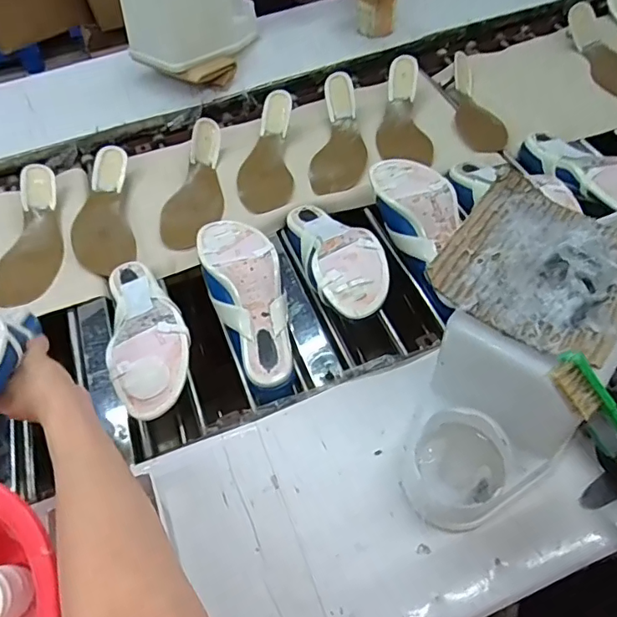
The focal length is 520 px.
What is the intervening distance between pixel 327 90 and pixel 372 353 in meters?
0.48

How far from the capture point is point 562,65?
1117mm

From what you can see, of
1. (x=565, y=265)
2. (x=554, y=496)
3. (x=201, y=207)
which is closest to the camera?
(x=565, y=265)

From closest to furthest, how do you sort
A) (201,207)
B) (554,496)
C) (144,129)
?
(554,496) → (201,207) → (144,129)

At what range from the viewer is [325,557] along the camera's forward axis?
487mm

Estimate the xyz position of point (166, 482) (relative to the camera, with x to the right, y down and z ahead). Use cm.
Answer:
(-14.6, 18.0, 53.8)

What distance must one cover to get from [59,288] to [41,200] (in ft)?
0.67

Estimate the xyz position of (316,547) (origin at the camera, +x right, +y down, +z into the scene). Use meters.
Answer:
(0.008, 0.226, 0.493)

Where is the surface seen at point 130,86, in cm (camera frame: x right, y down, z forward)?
(-34.2, -42.7, 100.3)

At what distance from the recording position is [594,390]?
285mm

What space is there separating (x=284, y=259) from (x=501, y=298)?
1.279ft

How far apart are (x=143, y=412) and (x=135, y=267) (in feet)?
0.78

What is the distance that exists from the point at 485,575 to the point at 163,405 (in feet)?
1.19

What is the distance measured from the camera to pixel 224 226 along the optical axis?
0.72 meters

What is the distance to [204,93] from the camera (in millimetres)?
990

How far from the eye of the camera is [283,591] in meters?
0.47

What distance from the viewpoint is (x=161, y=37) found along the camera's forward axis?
2.959 feet

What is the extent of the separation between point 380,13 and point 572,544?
0.95 m

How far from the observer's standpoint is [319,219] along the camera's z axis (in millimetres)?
758

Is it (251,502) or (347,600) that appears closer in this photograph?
(347,600)

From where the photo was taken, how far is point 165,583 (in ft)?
1.11

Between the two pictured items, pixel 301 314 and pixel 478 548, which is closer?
pixel 478 548

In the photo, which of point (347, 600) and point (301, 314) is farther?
point (301, 314)
